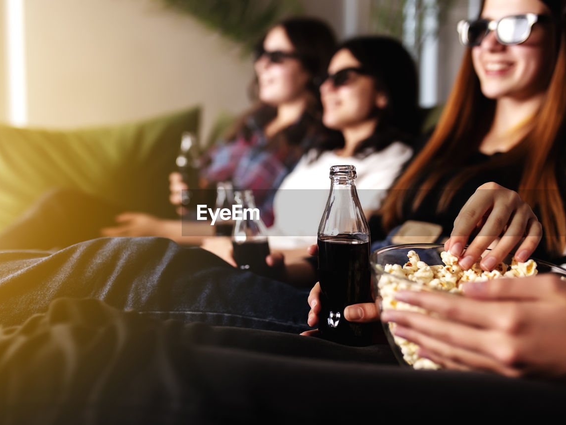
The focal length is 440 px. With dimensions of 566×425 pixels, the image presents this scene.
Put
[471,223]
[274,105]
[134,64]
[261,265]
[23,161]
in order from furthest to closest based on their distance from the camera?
1. [134,64]
2. [274,105]
3. [23,161]
4. [261,265]
5. [471,223]

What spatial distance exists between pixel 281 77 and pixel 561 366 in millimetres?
1415

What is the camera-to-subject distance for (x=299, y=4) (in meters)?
2.23

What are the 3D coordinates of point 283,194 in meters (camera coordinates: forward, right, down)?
(1.34, 0.00, -0.06)

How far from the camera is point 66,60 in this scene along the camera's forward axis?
78.7 inches

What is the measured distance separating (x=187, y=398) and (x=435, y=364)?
227 mm

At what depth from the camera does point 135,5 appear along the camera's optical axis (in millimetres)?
2087

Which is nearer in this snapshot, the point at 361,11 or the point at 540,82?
the point at 540,82

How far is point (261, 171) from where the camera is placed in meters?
1.58

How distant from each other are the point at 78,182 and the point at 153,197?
0.24 metres

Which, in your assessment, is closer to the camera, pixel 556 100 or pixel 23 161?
pixel 556 100

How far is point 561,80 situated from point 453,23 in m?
1.87

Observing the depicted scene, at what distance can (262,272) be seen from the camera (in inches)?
30.9

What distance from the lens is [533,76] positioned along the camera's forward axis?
873 mm

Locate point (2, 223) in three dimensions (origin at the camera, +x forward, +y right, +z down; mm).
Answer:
(1280, -824, 32)

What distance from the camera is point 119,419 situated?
338mm

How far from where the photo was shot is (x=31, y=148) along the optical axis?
1417 mm

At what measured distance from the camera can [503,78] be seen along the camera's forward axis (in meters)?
0.91

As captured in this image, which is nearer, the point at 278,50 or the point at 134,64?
the point at 278,50

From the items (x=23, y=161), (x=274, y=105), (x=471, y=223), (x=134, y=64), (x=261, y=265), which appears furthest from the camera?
(x=134, y=64)

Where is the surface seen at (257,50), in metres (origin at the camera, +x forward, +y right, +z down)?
(1.71, -0.10, -0.63)

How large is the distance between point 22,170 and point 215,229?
74 centimetres

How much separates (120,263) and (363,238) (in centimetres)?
34
